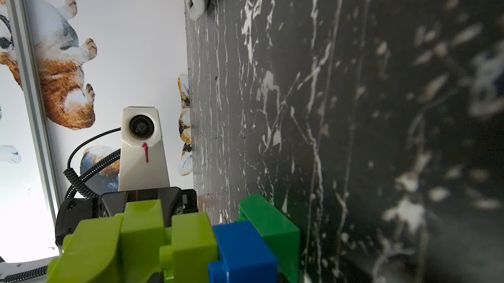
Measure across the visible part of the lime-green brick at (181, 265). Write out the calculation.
Actual size ≈ 1.8 cm
Edge pixels: (162, 268), (209, 263)
Size in pixels = √((209 − 162)² + (268 − 263)²) = 47 px
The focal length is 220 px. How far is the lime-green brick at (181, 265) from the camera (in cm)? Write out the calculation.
Depth = focal length × actual size / size in pixels = 220 × 1.8 / 47 = 8.4 cm
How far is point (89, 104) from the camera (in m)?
0.631
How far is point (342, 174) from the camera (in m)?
0.068
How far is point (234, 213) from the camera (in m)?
0.199
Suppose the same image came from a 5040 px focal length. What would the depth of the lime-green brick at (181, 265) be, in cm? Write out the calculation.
Depth = focal length × actual size / size in pixels = 5040 × 1.8 / 47 = 193.0 cm
